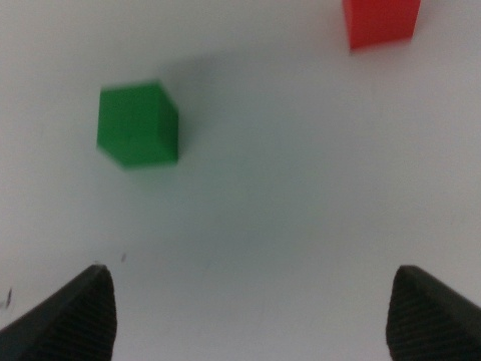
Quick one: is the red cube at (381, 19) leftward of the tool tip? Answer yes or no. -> no
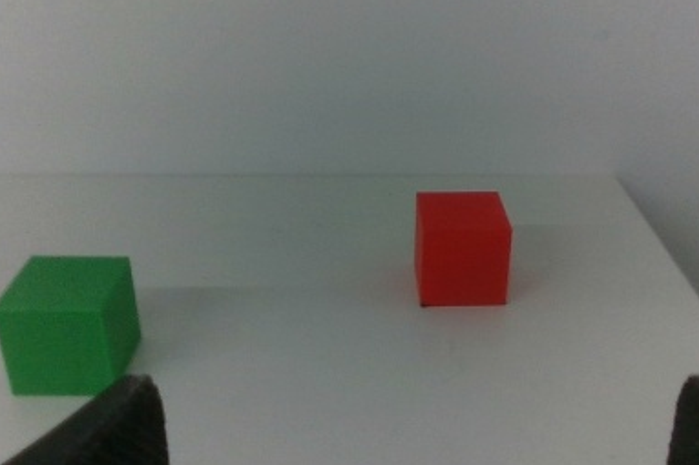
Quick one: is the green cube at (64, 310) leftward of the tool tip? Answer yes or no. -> yes
